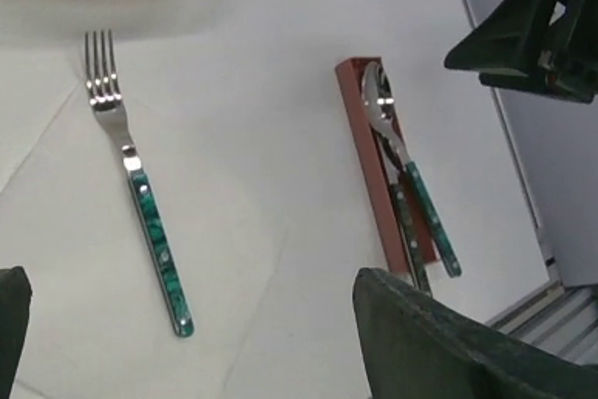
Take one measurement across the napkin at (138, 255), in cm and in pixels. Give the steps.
Physical size ≈ 20.5 cm
Endpoints: (48, 396), (206, 152)
Size in the image = sqrt((206 - 48)^2 + (396 - 152)^2) = 291 px
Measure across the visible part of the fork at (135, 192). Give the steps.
Physical size ≈ 21.4 cm
Endpoints: (91, 33), (174, 333)
Size in the image = sqrt((174 - 91)^2 + (333 - 33)^2) = 311 px
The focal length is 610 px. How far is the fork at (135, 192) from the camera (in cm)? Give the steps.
Distance from the camera = focal length * physical size / size in the image = 610 * 21.4 / 311 = 42.0 cm
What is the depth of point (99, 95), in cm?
41.4
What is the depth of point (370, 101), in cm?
54.7
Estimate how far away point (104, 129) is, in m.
0.412
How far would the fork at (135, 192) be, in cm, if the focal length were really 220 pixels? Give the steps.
Distance from the camera = focal length * physical size / size in the image = 220 * 21.4 / 311 = 15.1 cm
